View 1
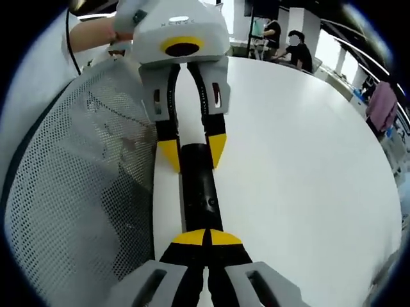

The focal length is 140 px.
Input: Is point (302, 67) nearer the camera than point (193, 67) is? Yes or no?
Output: no
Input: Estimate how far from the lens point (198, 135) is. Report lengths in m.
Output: 0.211
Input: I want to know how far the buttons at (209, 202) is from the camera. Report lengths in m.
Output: 0.141
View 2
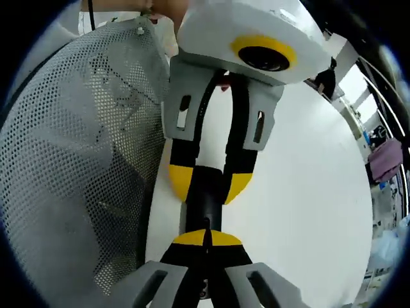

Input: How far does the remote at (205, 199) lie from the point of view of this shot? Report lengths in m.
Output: 0.141
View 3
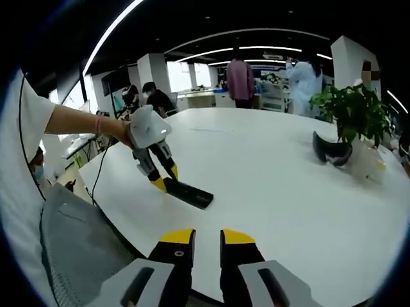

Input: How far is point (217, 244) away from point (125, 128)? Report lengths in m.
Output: 0.288
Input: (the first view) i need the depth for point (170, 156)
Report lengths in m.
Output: 0.160
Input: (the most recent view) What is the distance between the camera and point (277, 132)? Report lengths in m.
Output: 0.570
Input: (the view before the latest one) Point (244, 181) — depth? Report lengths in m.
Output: 0.133
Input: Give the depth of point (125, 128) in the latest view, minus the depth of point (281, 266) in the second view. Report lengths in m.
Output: 0.112
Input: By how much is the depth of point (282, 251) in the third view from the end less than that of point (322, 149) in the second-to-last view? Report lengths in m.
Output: 0.148
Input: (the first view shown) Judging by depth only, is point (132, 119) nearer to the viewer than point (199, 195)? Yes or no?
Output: no
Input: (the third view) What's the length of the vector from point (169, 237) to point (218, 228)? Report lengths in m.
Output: 0.158
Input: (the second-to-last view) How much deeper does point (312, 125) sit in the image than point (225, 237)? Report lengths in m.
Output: 0.212
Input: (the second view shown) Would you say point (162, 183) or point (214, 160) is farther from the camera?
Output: point (214, 160)
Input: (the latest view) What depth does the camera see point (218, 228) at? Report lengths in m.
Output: 0.231
